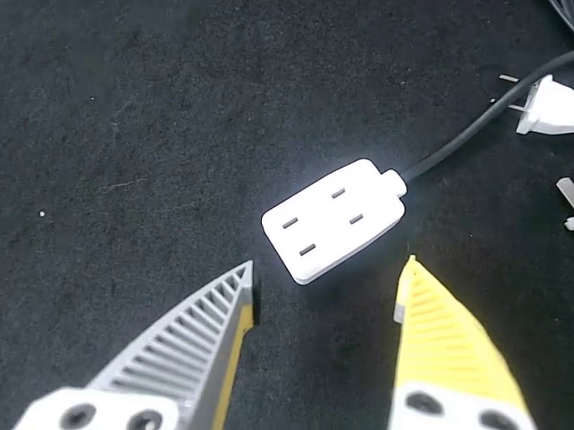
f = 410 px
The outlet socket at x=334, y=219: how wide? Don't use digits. Three centimetres
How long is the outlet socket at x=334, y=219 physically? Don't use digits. Five centimetres
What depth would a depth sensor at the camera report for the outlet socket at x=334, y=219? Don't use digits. Fifteen centimetres
